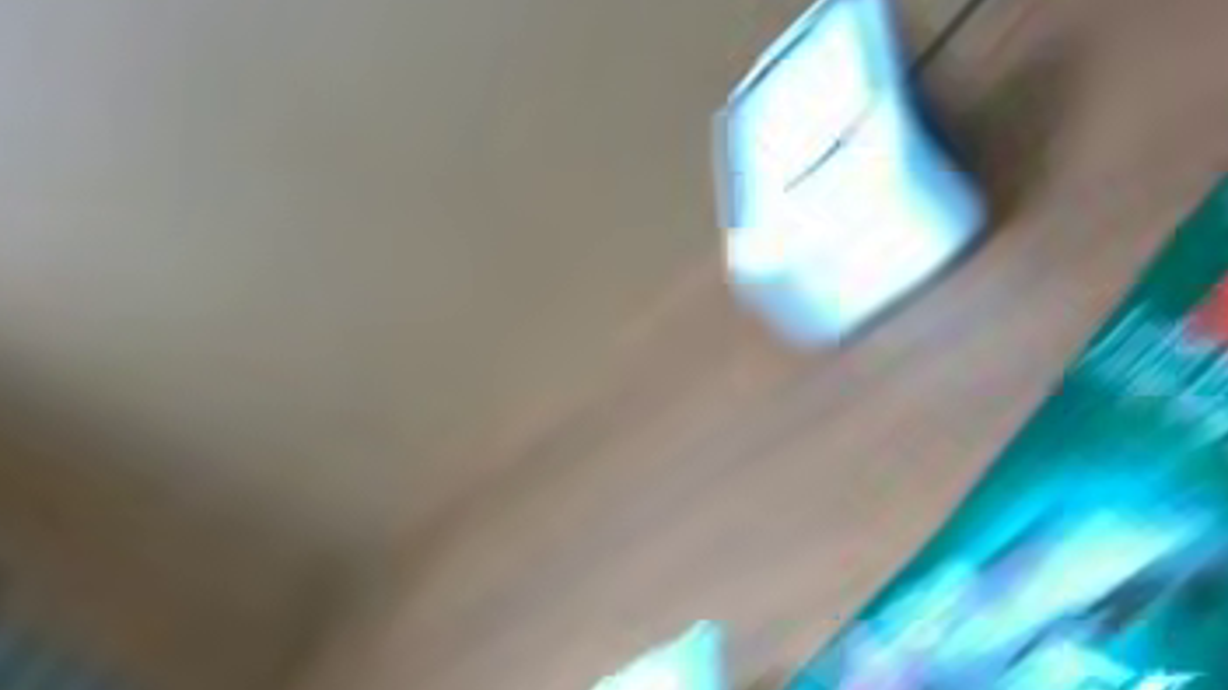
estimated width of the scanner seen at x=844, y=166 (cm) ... 10.5
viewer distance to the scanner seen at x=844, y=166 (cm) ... 46.5
